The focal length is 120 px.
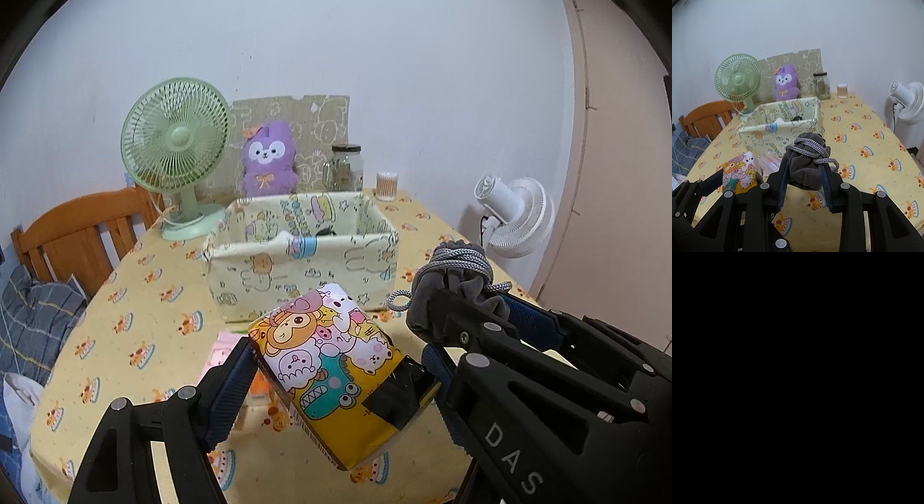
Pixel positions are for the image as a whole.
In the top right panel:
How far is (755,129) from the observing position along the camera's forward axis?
0.842 ft

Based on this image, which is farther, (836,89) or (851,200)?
(836,89)

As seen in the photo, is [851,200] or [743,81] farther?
[743,81]

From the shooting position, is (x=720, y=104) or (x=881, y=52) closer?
(x=881, y=52)

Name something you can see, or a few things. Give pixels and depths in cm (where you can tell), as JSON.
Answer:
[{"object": "tissue pack", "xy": [739, 173], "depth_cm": 11.9}, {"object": "white fan", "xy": [907, 104]}, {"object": "dark grey drawstring pouch", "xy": [807, 165], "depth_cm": 10.8}, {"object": "clear plastic bag", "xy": [771, 162]}, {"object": "yellow tablecloth", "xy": [874, 155], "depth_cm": 23.9}, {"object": "fabric box", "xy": [766, 133], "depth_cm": 26.2}]

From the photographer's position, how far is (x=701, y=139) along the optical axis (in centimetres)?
84.1

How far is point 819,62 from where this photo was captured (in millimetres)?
627

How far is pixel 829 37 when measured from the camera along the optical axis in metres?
0.538

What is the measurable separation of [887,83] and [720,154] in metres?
0.993

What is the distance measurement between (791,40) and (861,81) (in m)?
0.492

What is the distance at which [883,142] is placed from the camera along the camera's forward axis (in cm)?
26.4

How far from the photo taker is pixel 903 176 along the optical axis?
16.3 centimetres

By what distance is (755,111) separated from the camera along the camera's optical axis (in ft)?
1.194

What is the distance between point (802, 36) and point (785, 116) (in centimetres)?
50.9

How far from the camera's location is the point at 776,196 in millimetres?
69

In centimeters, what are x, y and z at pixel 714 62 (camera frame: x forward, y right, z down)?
(63.0, -60.5, -46.8)

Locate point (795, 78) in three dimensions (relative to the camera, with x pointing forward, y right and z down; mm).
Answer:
(620, -18, -256)

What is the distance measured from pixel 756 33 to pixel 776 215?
840mm
